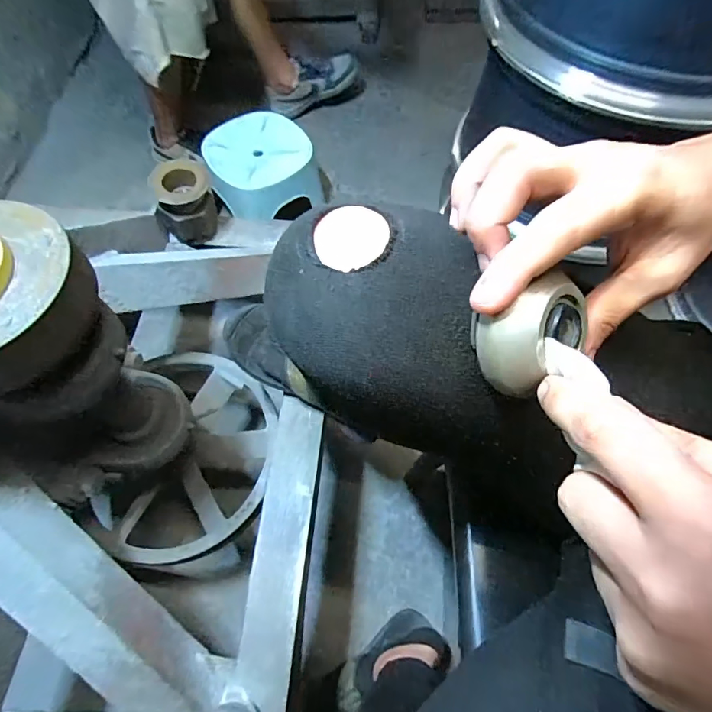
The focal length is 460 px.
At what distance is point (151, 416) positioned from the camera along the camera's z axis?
57.2 cm

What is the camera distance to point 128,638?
0.446 metres

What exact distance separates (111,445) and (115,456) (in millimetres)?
14

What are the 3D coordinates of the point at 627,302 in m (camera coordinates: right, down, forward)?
(0.131, -0.026, 0.220)

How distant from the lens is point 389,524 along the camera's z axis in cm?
82.8

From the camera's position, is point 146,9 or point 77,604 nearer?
point 77,604

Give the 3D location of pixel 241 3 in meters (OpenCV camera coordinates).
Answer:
(-0.242, -0.746, 0.966)

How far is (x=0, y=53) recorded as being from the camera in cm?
101.8

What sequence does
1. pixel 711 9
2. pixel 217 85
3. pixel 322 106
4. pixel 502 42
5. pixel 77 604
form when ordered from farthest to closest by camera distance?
pixel 322 106
pixel 217 85
pixel 502 42
pixel 711 9
pixel 77 604

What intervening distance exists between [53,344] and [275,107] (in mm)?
1062

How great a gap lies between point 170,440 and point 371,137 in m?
0.950

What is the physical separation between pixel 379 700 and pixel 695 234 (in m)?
0.712

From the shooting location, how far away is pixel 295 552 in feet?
1.795

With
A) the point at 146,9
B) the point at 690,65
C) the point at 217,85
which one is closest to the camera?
the point at 690,65

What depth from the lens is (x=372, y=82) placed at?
1266 mm

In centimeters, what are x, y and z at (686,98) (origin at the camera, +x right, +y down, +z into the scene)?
(40.4, -31.5, 55.8)

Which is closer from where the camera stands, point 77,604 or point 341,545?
point 77,604

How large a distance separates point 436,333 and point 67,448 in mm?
493

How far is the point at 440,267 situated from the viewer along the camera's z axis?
8.41 inches

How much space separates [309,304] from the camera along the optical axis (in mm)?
209

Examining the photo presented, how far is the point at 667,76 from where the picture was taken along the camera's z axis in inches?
21.51

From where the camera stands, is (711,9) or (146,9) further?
(146,9)

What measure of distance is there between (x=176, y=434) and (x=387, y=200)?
74.4cm
